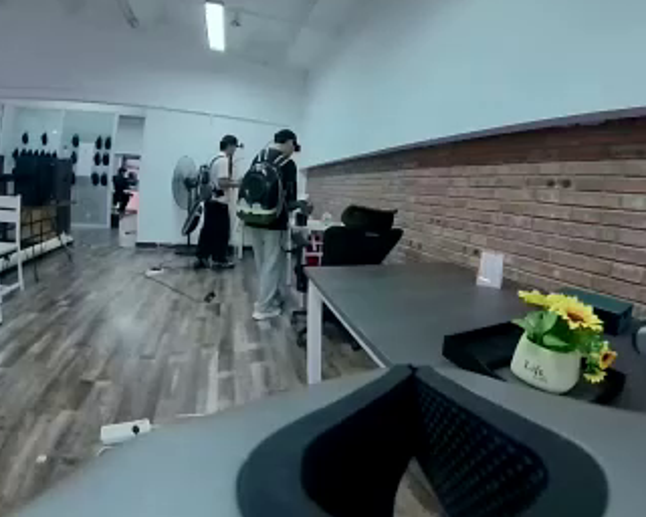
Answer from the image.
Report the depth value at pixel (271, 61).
Its depth is about 157.1 in.
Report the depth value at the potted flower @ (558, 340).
Its depth is about 16.0 in.
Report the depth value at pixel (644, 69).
Its depth is about 17.1 in.
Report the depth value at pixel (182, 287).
Its depth is about 117.1 in.
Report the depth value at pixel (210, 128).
Its depth is about 159.9 in.
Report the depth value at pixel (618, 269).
Its depth is about 26.7 in.
